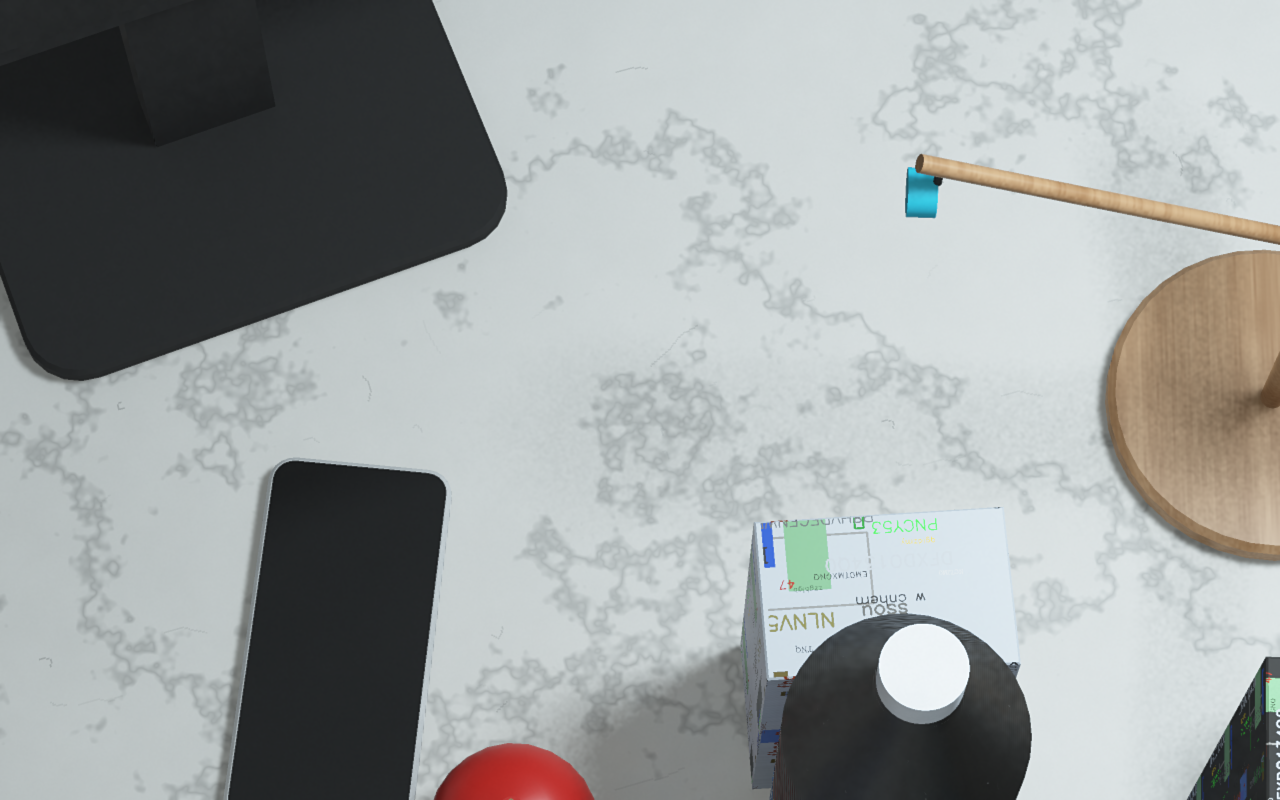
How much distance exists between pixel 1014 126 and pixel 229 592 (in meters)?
0.402

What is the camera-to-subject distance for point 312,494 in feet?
5.182

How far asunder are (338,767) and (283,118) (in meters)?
0.295

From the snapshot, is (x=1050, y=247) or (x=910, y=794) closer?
(x=910, y=794)

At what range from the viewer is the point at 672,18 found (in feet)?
5.482

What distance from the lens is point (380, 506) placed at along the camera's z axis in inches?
62.12

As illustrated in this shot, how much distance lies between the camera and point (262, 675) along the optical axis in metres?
1.551

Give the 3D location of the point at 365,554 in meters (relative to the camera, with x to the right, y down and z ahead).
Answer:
(-0.115, 0.065, 1.570)

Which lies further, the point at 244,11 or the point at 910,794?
the point at 244,11

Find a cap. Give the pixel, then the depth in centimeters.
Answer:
(920, 195), 139.3 centimeters

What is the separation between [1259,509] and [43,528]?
51.4 cm

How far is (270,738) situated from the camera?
1.541 metres

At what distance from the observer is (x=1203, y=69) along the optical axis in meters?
1.664

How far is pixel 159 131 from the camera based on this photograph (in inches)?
63.87

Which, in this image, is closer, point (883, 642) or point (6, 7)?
point (883, 642)

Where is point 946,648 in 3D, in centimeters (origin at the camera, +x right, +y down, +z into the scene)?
(10.2, 8.2, 124.0)

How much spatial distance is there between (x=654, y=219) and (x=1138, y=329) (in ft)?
0.707

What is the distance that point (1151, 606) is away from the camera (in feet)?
5.161
